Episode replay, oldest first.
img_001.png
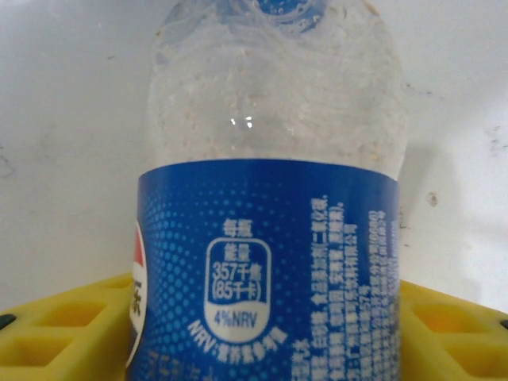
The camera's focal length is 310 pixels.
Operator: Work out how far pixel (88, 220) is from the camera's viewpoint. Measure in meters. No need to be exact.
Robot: 0.09 m
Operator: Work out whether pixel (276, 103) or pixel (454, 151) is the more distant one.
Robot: pixel (454, 151)
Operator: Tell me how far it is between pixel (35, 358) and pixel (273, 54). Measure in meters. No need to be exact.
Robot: 0.08 m
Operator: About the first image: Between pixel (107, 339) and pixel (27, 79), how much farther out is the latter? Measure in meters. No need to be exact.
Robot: 0.03 m
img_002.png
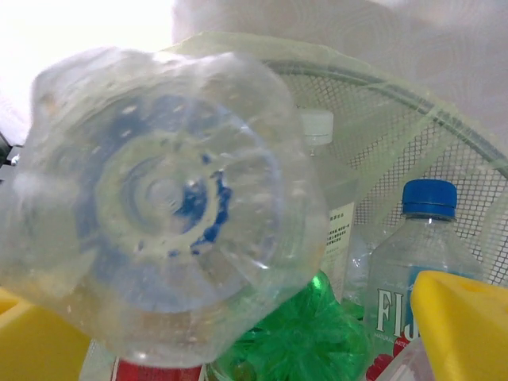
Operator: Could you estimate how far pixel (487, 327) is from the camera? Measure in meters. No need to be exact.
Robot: 0.07 m
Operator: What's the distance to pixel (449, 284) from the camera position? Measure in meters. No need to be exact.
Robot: 0.08 m
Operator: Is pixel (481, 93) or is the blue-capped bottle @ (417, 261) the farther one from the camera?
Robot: pixel (481, 93)
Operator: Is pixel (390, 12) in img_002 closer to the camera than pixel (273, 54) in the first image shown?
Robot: no
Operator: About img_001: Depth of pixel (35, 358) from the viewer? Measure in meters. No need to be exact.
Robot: 0.06 m
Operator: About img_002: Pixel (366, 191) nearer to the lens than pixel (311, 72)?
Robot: no
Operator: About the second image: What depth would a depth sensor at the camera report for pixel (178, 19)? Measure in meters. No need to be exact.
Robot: 0.24 m
